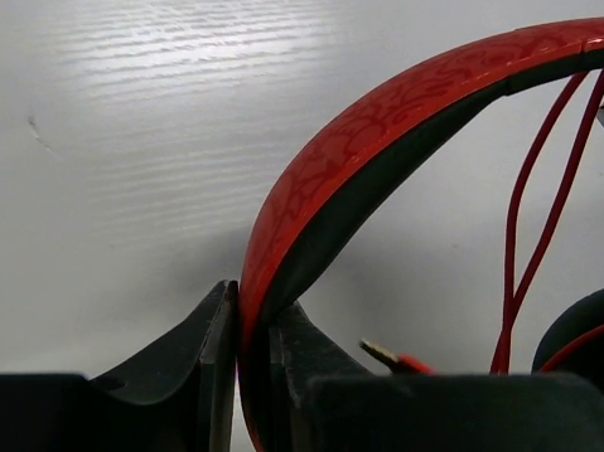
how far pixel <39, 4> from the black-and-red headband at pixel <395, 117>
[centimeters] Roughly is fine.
16

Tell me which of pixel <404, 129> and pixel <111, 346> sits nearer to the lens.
pixel <404, 129>

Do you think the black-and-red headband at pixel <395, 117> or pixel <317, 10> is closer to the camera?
black-and-red headband at pixel <395, 117>

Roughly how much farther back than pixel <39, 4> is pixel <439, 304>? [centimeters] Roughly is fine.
8

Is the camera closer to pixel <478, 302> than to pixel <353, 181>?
No.

